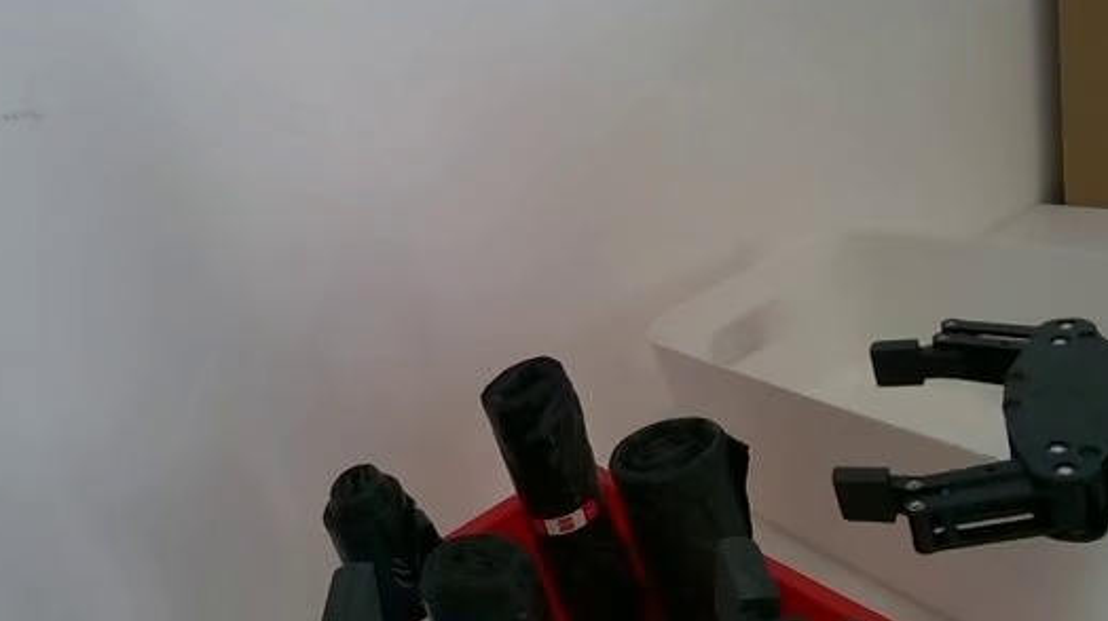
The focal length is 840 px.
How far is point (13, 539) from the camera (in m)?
0.442
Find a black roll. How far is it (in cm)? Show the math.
Pixel: (531, 402)
Edges: (530, 516), (599, 489)
Apparent span = sqrt((599 - 530)**2 + (516 - 489)**2) = 74 px
Actual span ~ 3.7 cm
Depth = focal length * actual span / apparent span = 840 * 3.7 / 74 = 42.0 cm
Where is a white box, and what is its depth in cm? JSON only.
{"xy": [766, 358], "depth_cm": 60.2}
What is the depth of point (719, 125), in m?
0.638
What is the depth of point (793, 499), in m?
0.470
